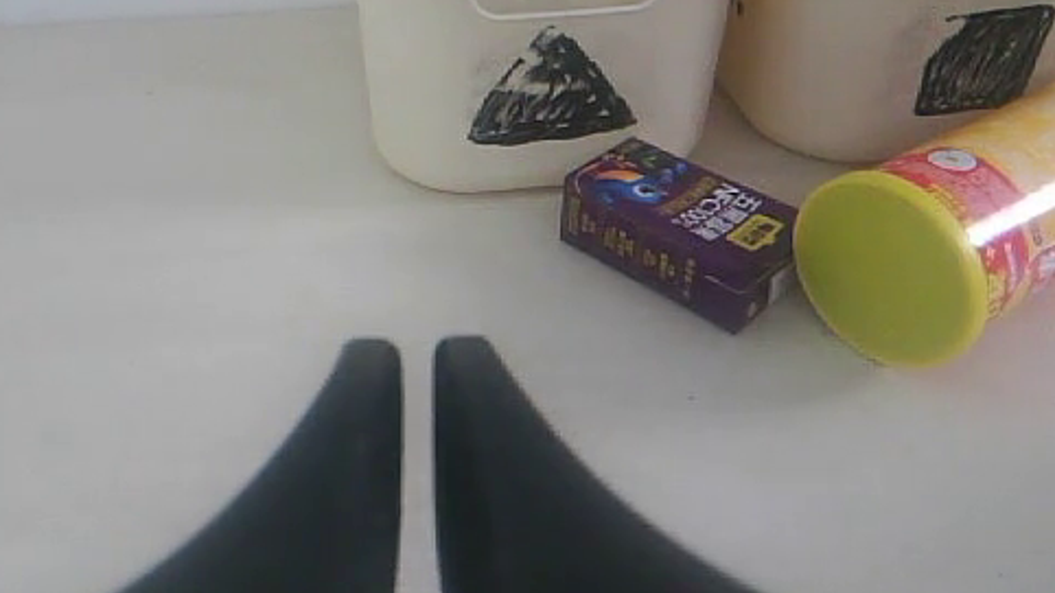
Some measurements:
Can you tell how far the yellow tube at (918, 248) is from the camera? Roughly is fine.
It's roughly 34 cm from the lens.
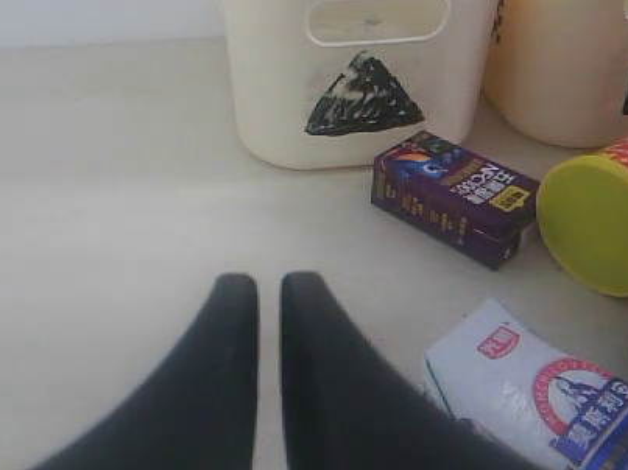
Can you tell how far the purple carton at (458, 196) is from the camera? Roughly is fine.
It's roughly 40 cm from the lens.
